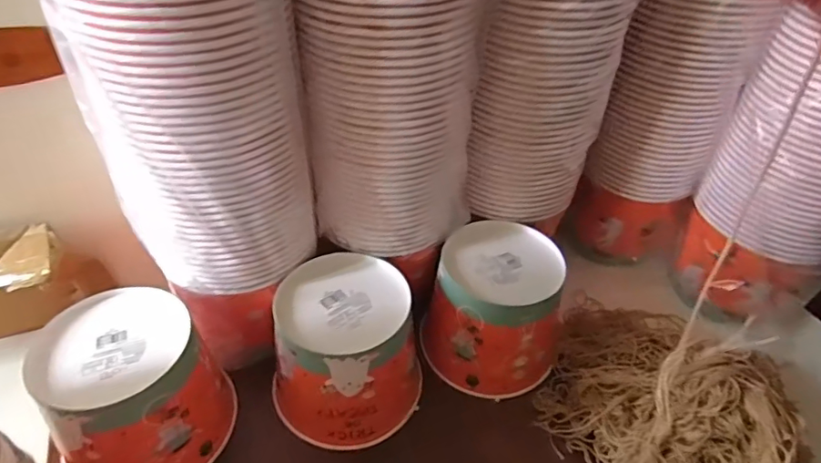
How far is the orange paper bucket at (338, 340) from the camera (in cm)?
53.9
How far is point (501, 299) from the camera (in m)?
0.52
